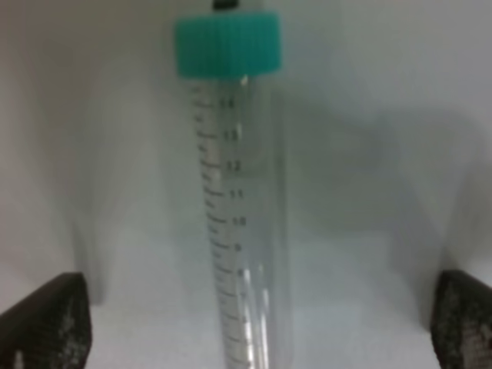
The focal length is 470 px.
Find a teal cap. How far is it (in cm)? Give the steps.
Pixel: (227, 45)
Endpoints: (174, 44), (280, 44)
Span in pixels = 280 - 174 = 106 px
Actual span ≈ 2.1 cm
Depth = focal length · actual span / span in pixels = 470 · 2.1 / 106 = 9.3 cm
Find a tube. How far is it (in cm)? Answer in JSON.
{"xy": [242, 215], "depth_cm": 11.2}
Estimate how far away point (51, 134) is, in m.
0.110
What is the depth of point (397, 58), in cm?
10.1
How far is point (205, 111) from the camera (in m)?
0.103
